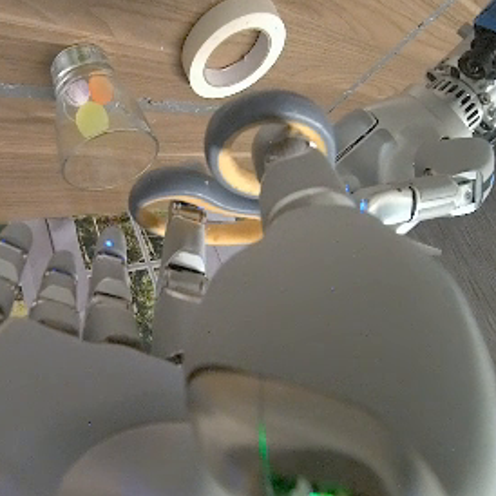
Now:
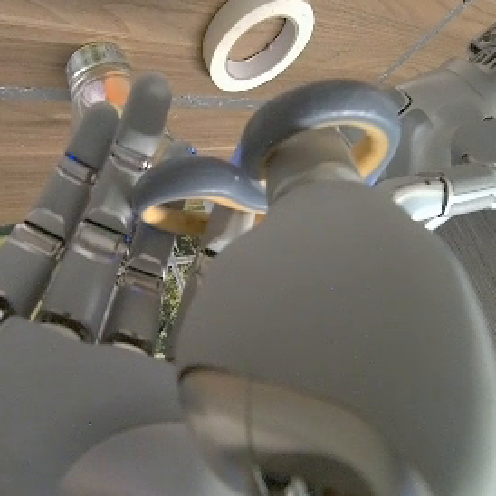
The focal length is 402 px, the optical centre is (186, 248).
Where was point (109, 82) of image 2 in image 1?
[93, 82]
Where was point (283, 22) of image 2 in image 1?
[257, 35]
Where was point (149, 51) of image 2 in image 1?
[131, 55]
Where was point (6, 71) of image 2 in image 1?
out of view
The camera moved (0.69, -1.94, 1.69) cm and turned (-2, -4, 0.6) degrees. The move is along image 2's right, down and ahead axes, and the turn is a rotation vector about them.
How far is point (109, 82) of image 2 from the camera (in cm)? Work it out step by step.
Same point in image 1: (93, 82)
Lens distortion: small, but non-square pixels can throw off triangulation
Estimated depth ≈ 36.1 cm
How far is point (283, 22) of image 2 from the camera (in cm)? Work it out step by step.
Same point in image 1: (257, 35)
Lens distortion: small, but non-square pixels can throw off triangulation
Estimated depth ≈ 43.1 cm
